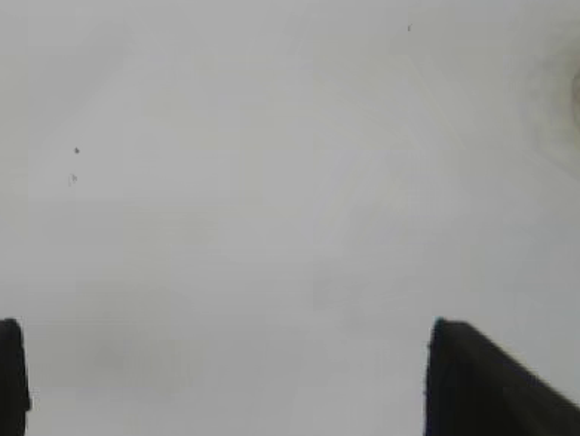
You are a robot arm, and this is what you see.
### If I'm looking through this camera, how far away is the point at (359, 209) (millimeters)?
About 414 mm from the camera.

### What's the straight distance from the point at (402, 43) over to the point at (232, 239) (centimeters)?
Close to 17.9 cm.

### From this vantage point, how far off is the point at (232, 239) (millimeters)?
398 mm.

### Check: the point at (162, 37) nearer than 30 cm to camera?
No.

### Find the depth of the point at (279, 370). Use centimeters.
That's 36.2 cm.

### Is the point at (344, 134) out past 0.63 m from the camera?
No.

